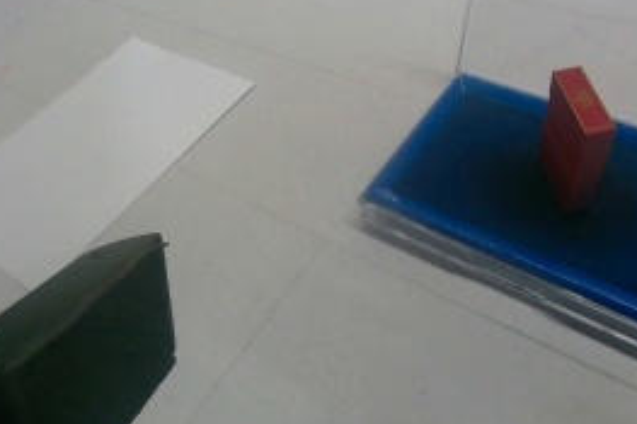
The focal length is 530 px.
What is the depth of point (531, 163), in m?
0.216
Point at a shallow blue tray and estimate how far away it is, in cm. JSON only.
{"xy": [458, 185], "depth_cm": 21.4}
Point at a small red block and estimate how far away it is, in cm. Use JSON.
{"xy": [580, 124], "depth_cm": 17.1}
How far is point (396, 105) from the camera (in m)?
0.267
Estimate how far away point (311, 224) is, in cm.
23.1
